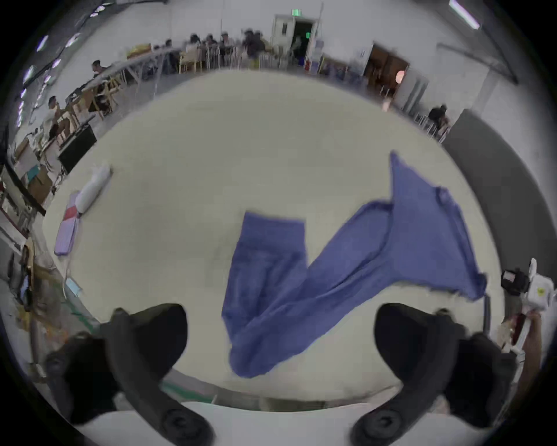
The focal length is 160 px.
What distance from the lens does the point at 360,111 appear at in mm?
652

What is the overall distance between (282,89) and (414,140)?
0.794 m

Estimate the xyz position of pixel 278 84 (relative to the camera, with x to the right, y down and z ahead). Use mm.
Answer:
(-3, -719, 660)

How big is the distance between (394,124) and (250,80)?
2.876ft

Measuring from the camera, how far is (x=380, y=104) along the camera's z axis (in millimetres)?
3694

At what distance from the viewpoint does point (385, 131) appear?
1.914 feet

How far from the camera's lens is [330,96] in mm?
700

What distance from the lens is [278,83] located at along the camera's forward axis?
2.240 feet

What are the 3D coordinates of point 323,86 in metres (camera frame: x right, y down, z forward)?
(0.292, -0.906, 0.822)

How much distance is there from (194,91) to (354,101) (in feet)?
2.946

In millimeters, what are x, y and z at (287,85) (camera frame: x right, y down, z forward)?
(48, -736, 680)

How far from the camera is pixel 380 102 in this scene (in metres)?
3.865

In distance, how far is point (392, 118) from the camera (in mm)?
811

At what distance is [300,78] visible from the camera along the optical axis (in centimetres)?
87.7

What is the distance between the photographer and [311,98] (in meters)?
0.601
